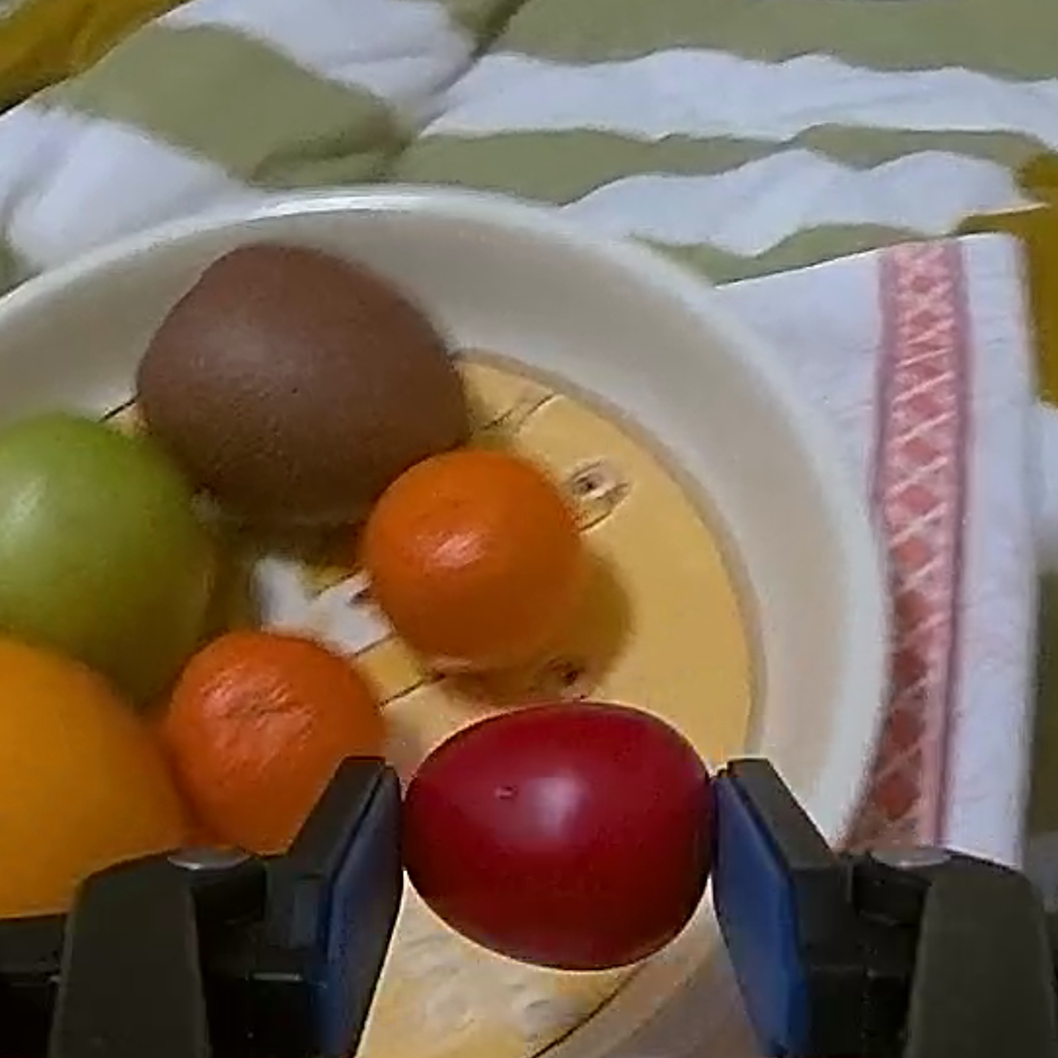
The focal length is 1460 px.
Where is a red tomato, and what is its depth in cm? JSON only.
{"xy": [552, 829], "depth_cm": 13.1}
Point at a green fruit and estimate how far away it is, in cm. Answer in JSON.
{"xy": [65, 538], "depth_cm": 22.3}
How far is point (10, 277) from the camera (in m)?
0.592
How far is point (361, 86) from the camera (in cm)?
65.8
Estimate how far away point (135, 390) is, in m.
0.267
